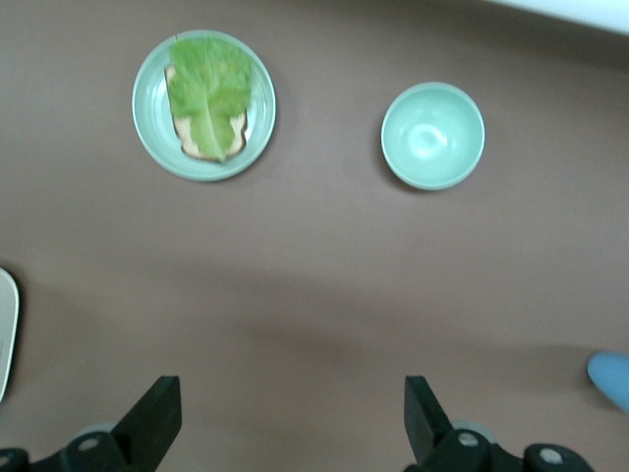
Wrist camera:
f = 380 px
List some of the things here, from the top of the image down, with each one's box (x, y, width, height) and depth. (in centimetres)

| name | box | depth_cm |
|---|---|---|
| mint green plate | [132, 30, 144, 151] | 53.5 |
| green lettuce leaf | [168, 37, 84, 124] | 51.2 |
| bread slice | [165, 66, 83, 95] | 52.8 |
| mint green plate | [381, 83, 104, 108] | 53.5 |

